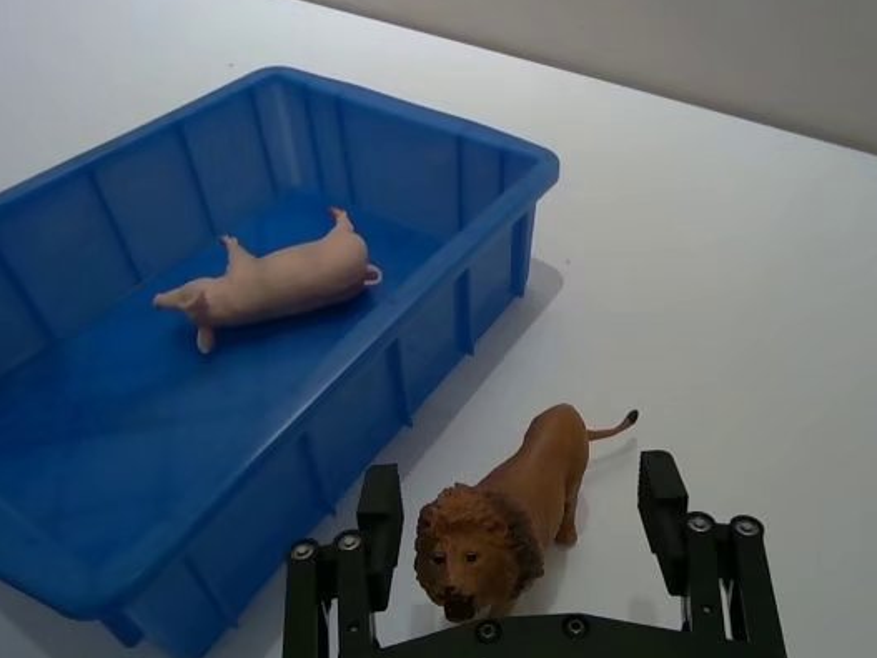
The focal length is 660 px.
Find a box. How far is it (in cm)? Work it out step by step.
Pixel: (521, 169)
Endpoints: (47, 170), (373, 457)
Span in the image = √((373 − 47)² + (457 − 170)²) = 434 px
Actual span ≈ 17.5 cm
Distance from the camera = focal length × actual span / span in the image = 660 × 17.5 / 434 = 26.6 cm
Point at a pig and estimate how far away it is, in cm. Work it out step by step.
Pixel: (290, 280)
Endpoints: (175, 310), (364, 239)
Span in the image = √((364 − 175)² + (310 − 239)²) = 202 px
Actual span ≈ 8.4 cm
Distance from the camera = focal length × actual span / span in the image = 660 × 8.4 / 202 = 27.4 cm
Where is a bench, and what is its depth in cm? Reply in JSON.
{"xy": [804, 295], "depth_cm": 33.4}
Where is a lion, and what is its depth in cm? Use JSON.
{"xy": [505, 517], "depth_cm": 16.5}
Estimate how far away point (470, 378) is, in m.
0.282
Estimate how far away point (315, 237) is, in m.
0.345
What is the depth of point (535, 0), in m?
0.521
